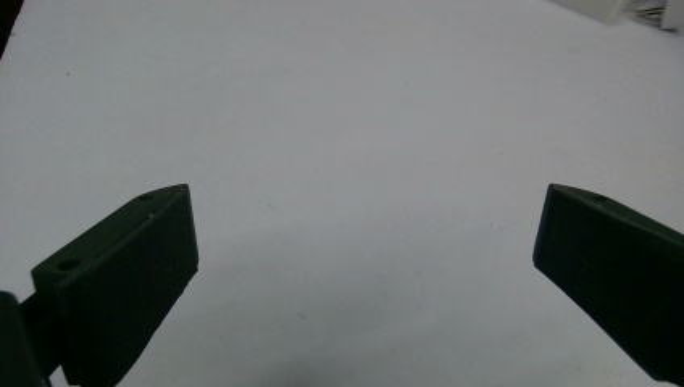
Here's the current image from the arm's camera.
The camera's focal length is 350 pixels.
(1) How much further away from here is the spot at pixel (283, 183) than the spot at pixel (191, 350)?
(A) 5.0 cm
(B) 1.8 cm
(C) 3.0 cm
Solution: A
(2) Distance from camera to the spot at pixel (104, 168): does it exceed 40 cm?
(A) Yes
(B) No
Solution: B
(3) For the log: distance between the spot at pixel (283, 183) and the spot at pixel (5, 244)?
(A) 2.9 cm
(B) 5.9 cm
(C) 11.8 cm
Solution: C
(4) Quick one: depth of the spot at pixel (5, 244)?
(A) 14.5 cm
(B) 6.9 cm
Solution: A
